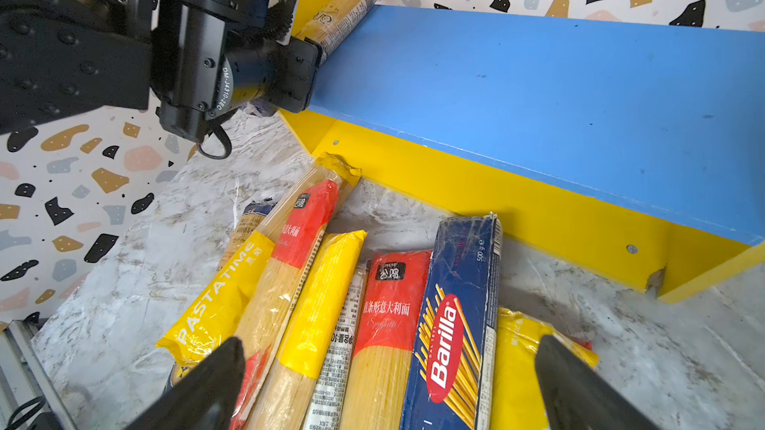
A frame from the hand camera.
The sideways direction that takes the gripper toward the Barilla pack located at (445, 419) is right.
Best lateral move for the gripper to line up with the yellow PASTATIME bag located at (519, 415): right.
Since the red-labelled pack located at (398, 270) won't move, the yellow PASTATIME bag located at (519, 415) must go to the left in the image to meet it.
